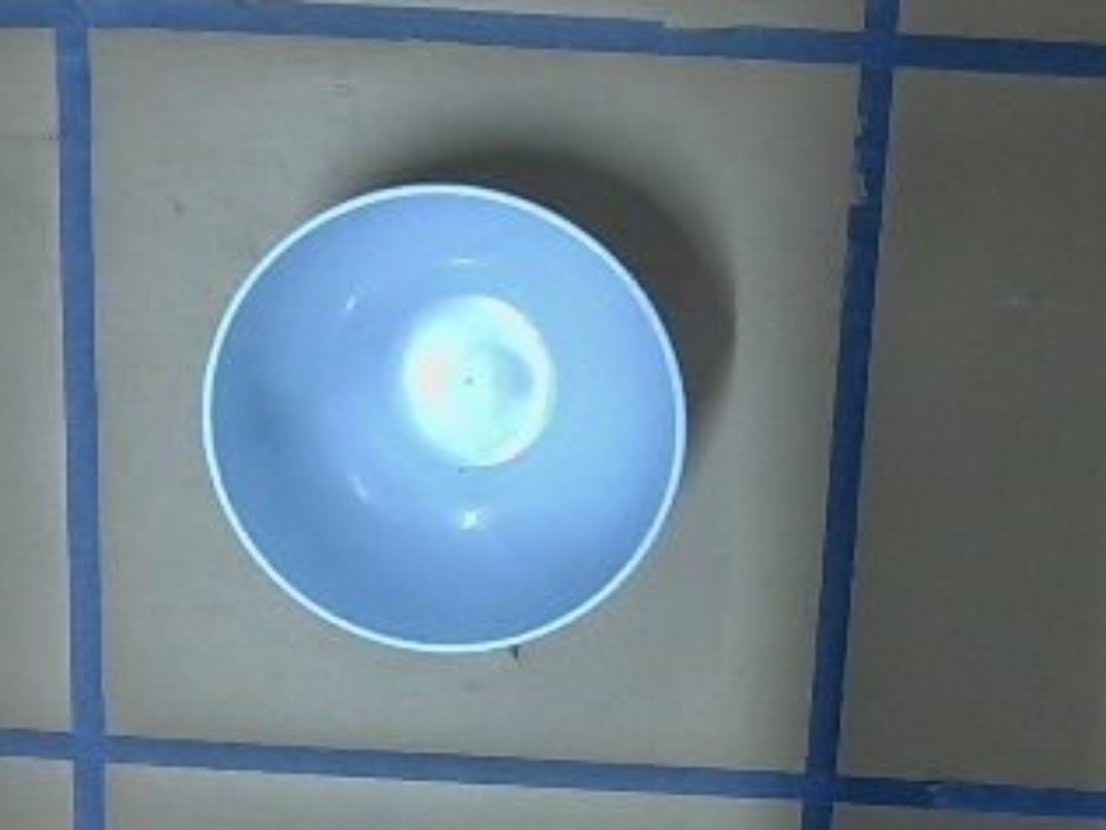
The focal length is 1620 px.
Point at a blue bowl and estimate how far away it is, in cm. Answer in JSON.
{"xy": [439, 379], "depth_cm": 49.1}
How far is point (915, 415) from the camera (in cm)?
49.9
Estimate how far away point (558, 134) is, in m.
0.482
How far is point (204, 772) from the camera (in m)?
0.524
